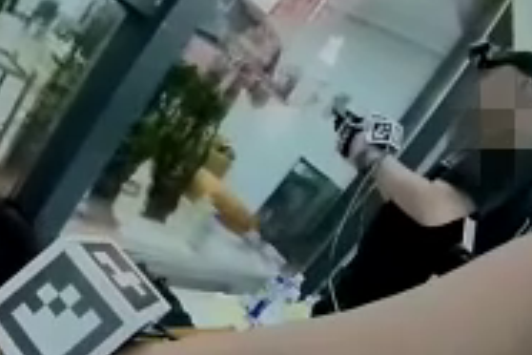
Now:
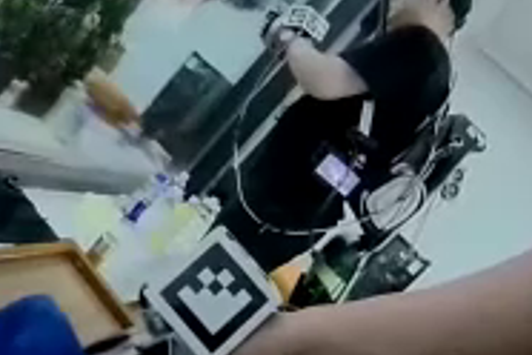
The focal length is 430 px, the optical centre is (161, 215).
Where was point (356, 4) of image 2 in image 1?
[450, 110]
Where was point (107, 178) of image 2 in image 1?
[232, 280]
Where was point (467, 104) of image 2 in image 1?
out of view
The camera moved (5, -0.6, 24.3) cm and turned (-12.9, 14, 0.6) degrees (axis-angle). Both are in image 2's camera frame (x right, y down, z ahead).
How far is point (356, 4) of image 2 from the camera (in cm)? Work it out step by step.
Match in image 1: (450, 110)
Lens distortion: too large to triangulate
Depth by eye ≈ 180.7 cm
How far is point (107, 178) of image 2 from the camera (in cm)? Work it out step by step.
Match in image 1: (232, 280)
Lens distortion: small
With the camera's turn undone = (232, 280) rotated by (12.9, -14, -0.6) degrees = (126, 182)
Disparity in x = 126 - 107 = 19 px
Pixels from centre = 126 - 161 = -35 px
Depth = (focal length * move right - pixels from centre * move ahead) / disparity = (430 * 5 - (-35) * 24.3) / 19 = (2150 - (-850.5)) / 19 = 3000.5 / 19 = 157.9 cm
